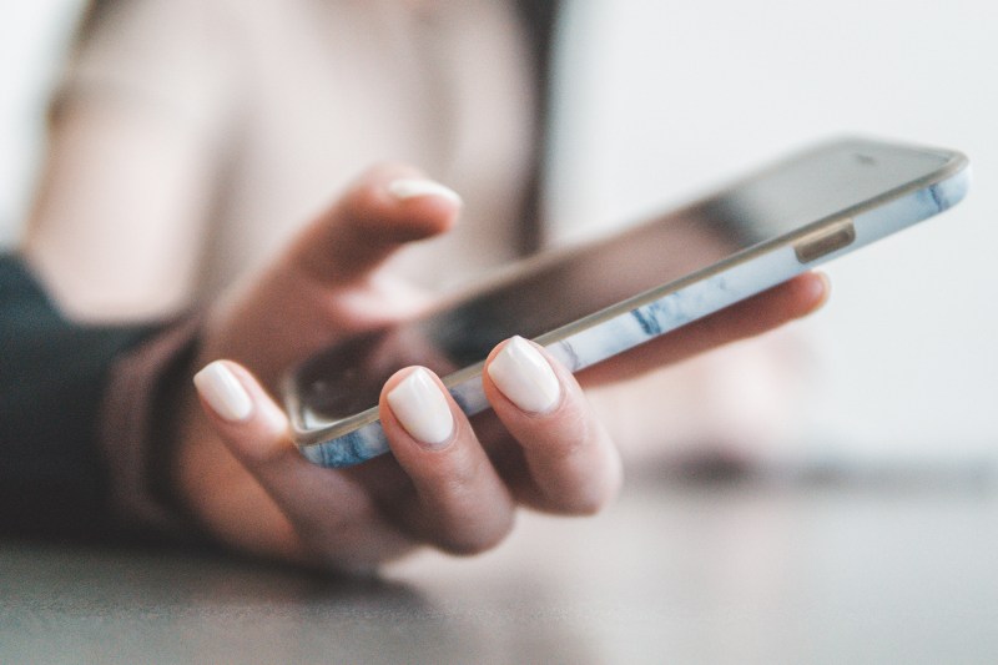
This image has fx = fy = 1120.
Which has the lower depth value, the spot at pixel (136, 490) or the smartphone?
the smartphone
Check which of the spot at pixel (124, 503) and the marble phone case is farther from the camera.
the spot at pixel (124, 503)
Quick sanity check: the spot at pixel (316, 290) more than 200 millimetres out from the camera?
yes
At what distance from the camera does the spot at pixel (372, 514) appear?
229 millimetres
